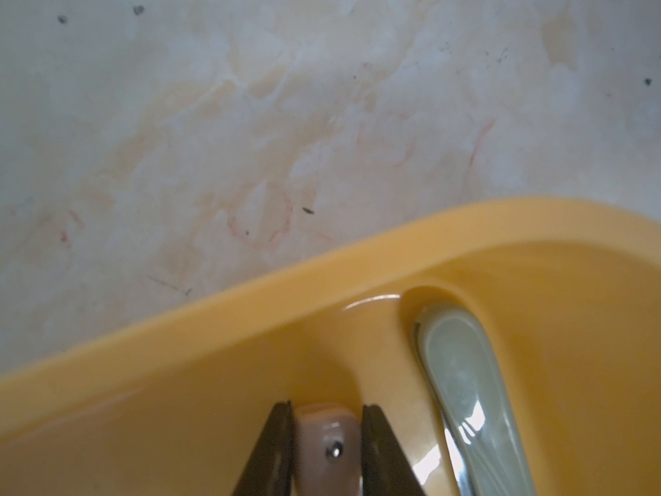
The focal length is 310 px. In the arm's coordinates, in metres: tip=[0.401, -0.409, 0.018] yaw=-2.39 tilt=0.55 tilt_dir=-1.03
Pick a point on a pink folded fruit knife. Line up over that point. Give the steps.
Pink folded fruit knife: at (327, 431)
Going straight down, the gripper lands at: (312, 404)
Offset right in the image ≈ 0.001 m
Offset up in the image ≈ 0.002 m
Image right, in the arm's axes = (cos(yaw), sin(yaw)) = (cos(-2.39), sin(-2.39)) = (-0.731, -0.683)
Image up, in the arm's axes = (-sin(yaw), cos(yaw)) = (0.683, -0.731)
Move = offset right · image right + offset up · image up = 0.001 · (-0.731, -0.683) + 0.002 · (0.683, -0.731) = (0.001, -0.002) m
New position = tip + move = (0.401, -0.409) + (0.001, -0.002) = (0.402, -0.411) m
Distance to move = √(0.001² + (-0.002)²) = 0.002 m
Already lined up (within 0.02 m)? 0.002 < 0.02, so yes
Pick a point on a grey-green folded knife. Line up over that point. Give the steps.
Grey-green folded knife: at (467, 394)
Going straight down, the gripper lands at: (312, 404)
Offset right in the image ≈ 0.040 m
Offset up in the image ≈ 0.008 m
Image right, in the arm's axes = (cos(yaw), sin(yaw)) = (cos(-2.39), sin(-2.39)) = (-0.731, -0.683)
Image up, in the arm's axes = (-sin(yaw), cos(yaw)) = (0.683, -0.731)
Move = offset right · image right + offset up · image up = 0.040 · (-0.731, -0.683) + 0.008 · (0.683, -0.731) = (-0.024, -0.033) m
New position = tip + move = (0.401, -0.409) + (-0.024, -0.033) = (0.377, -0.442) m
Distance to move = √((-0.024)² + (-0.033)²) = 0.041 m
Already lined up (within 0.02 m)? 0.041 ≥ 0.02, so no
